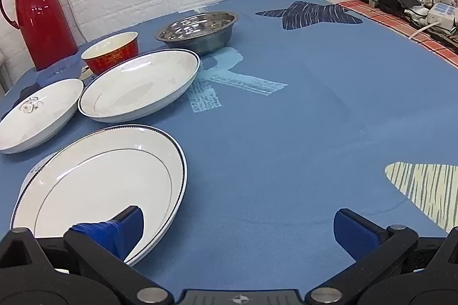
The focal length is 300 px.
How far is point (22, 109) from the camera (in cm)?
41.7
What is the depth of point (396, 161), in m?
0.23
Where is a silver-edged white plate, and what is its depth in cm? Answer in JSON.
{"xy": [117, 167], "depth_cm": 27.0}
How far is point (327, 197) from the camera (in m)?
0.22
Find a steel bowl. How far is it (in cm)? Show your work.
Pixel: (210, 38)
Endpoints: (165, 43), (232, 26)
Size in pixels = √((232 − 165)² + (43 − 26)²) = 69 px
Physical size ≈ 10.7 cm
Distance from the camera = focal length × physical size / size in pixels = 300 × 10.7 / 69 = 46.5 cm
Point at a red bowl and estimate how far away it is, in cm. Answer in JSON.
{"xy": [119, 51], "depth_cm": 44.1}
